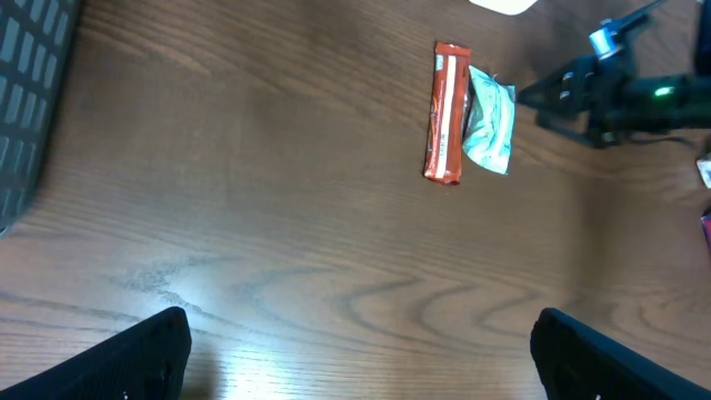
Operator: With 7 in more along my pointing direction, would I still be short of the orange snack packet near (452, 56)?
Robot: Yes
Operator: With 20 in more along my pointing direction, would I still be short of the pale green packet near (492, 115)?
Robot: No
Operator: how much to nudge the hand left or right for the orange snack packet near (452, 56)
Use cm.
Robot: Something like 11.8 cm to the right.
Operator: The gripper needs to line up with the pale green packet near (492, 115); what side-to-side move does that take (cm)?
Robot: Probably 16.8 cm to the right.
